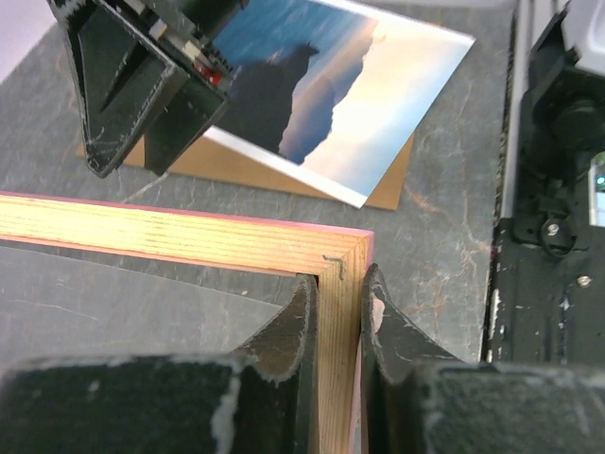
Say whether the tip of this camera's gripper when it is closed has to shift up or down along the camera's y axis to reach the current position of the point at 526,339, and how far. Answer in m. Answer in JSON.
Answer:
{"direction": "down", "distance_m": 0.077}

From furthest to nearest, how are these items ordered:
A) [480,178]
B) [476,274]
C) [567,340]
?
[480,178], [476,274], [567,340]

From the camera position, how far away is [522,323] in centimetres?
33.7

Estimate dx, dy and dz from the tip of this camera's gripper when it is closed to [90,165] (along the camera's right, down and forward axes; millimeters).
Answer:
(-135, -54, 98)

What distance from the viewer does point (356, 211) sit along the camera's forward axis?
0.42 meters

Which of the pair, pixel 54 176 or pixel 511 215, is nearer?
pixel 511 215

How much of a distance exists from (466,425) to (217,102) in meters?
0.31

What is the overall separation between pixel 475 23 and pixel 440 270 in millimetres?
370

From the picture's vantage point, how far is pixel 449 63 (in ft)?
1.64

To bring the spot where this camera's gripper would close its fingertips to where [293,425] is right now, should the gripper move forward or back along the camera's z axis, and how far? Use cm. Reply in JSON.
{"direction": "back", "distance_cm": 9.9}

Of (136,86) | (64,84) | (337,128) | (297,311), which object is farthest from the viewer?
(64,84)

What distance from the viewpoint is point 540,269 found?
0.35 m

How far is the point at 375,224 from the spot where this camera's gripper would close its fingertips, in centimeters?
27.2

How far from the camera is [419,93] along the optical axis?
0.48m

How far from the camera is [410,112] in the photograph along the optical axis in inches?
18.57

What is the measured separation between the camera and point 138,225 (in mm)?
144

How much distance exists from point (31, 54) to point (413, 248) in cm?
65.2

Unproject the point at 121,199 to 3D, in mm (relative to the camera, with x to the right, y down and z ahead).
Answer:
(-205, -32, 492)

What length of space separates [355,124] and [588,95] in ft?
0.81

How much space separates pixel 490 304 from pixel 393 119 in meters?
0.24

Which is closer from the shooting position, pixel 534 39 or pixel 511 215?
pixel 511 215

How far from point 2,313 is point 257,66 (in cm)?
40.3

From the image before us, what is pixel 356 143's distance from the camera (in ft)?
1.52

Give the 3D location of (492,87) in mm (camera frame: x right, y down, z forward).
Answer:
(230, -169, 471)

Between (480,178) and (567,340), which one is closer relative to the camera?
(567,340)

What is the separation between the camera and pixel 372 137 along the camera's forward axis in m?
0.46

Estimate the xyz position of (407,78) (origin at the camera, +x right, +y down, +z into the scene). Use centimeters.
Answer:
(13.2, -18.6, 49.9)
